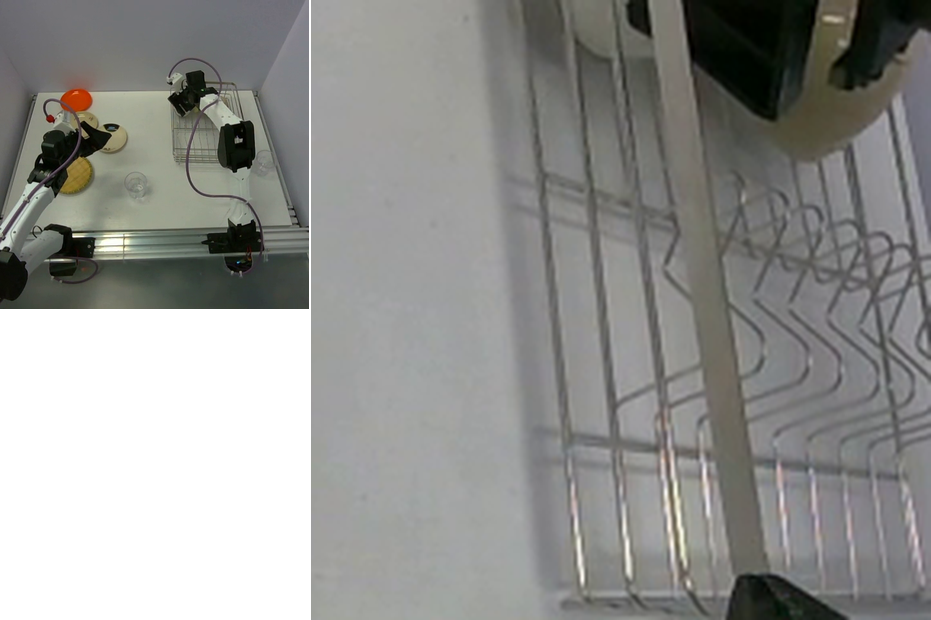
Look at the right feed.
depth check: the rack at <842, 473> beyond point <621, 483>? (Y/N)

Y.

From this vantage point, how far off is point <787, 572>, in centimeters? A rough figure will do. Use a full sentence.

From the viewpoint of this photo, point <787, 572> is 62 centimeters away.

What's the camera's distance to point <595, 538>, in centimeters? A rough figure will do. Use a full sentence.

Seen from the camera, point <595, 538> lies at a depth of 52 centimeters.

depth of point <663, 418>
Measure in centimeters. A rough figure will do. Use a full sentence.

Measured from the camera, point <663, 418> is 55 centimeters away.

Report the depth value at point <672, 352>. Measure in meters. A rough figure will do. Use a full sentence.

The distance from the camera to point <672, 352> is 0.60 meters.

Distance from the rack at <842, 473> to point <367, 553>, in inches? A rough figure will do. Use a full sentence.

Going straight from point <367, 553> to the rack at <842, 473> covers 13 inches.

